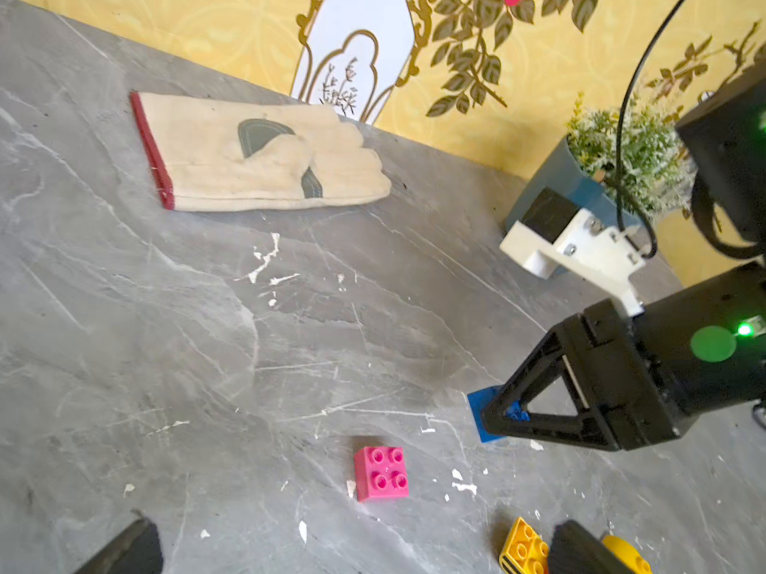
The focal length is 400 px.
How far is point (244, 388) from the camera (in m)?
0.284
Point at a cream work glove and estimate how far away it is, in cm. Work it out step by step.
Location: (263, 153)
Edges: (145, 150), (381, 168)
Apparent size = sqrt((381 - 145)^2 + (168 - 150)^2) = 237 px
Physical size ≈ 24.0 cm
Distance from the camera = focal length * physical size / apparent size = 400 * 24.0 / 237 = 40.5 cm
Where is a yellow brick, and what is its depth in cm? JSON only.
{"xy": [525, 553], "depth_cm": 28.7}
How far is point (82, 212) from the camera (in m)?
0.297
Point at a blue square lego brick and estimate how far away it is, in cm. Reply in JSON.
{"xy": [479, 403], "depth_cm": 25.7}
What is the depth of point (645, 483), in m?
0.410
